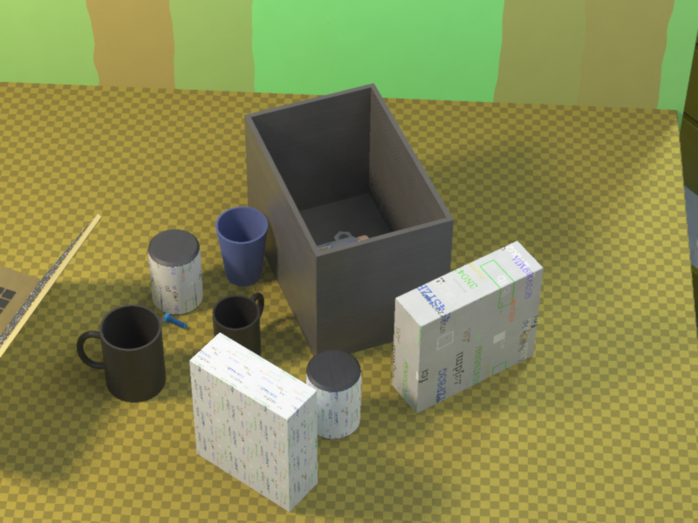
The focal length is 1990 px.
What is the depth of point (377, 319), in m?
2.807
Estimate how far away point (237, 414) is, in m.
2.576
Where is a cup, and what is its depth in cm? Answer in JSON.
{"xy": [242, 244], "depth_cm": 284.6}
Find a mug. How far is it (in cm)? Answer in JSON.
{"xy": [240, 320], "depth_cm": 283.4}
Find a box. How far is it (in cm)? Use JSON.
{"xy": [255, 421], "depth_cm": 255.8}
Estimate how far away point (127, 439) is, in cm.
272.9
